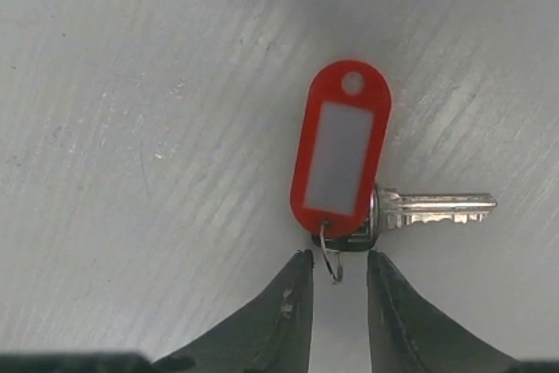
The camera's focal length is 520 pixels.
Q: Left or right: which lateral move takes the gripper away from the key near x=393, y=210?
A: left
Q: Relative to the key near x=393, y=210, where is the white label near x=344, y=133 along the camera's left/right, up/down and forward/back axes? I need it in centimetres.
A: left 1.4, then up 2.1, then back 0.9
